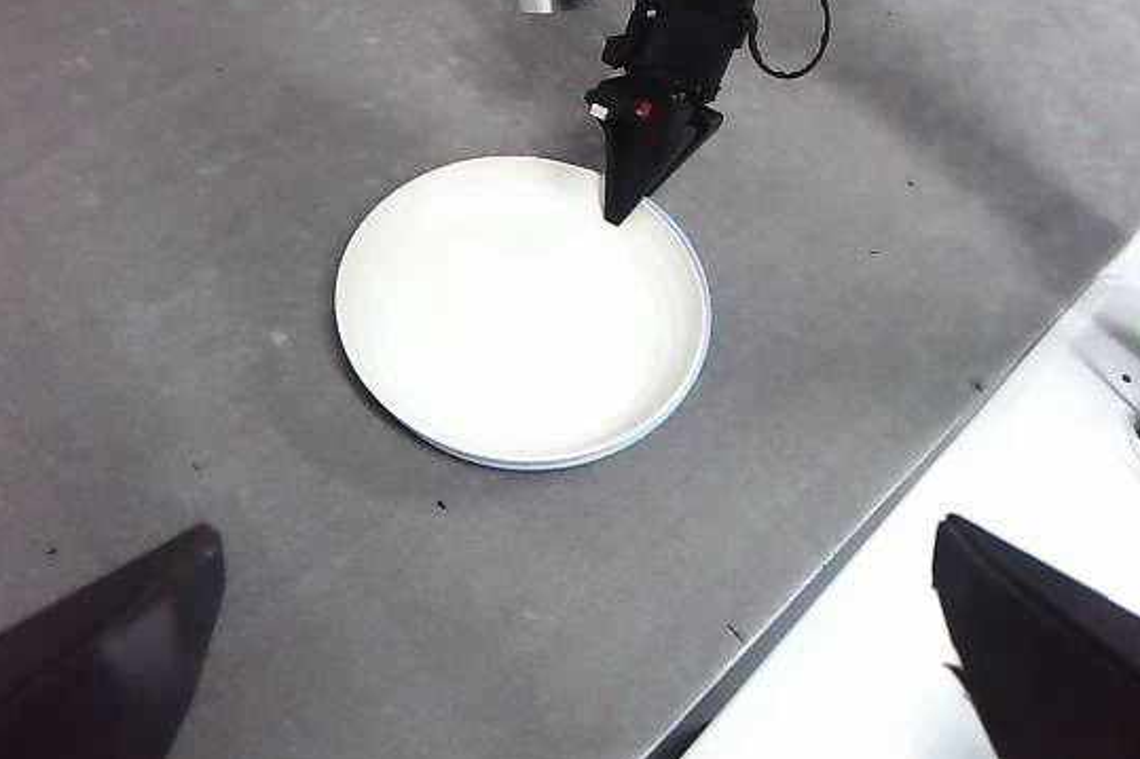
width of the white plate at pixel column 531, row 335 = 0.213 metres
